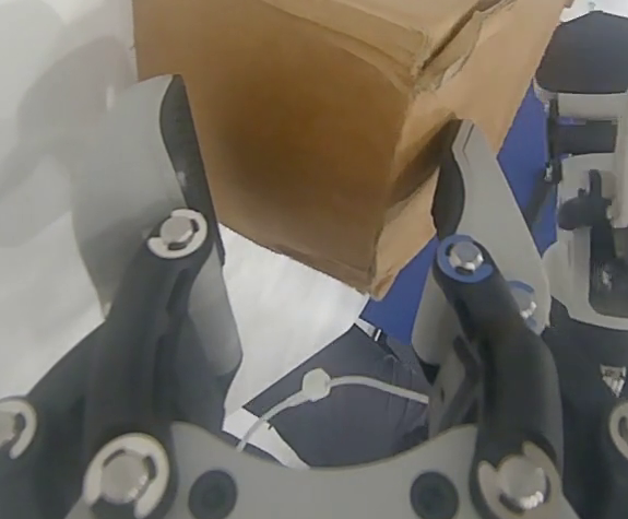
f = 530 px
How far is the carton near <305, 27> from me, looking through this camera, in centimeters? Just the number.
10.2
How big is the depth gap between the surface at <122, 0> and the surface at <433, 19>, in centimeters? Just the number.
2.4
Nearer to camera: the surface at <324, 172>, or the surface at <623, 457>?
surface at <623, 457>
Tell me the distance between the camera and the surface at <466, 365>. Measure in centimeters. Just the number.
8.5
Say the depth of the surface at <243, 34>. Measure in centimeters. Just the number.
11.0
I'm wondering how far the surface at <433, 19> is from the carton near <305, 27>. Measure in centimeters. Just the number.
2.7
Let me know the depth of the surface at <201, 235>. Measure in centimeters. Just the number.
9.4
Please estimate how far the surface at <466, 365> lies from the surface at <243, 34>. Measure in centimeters. Just the number.
8.1
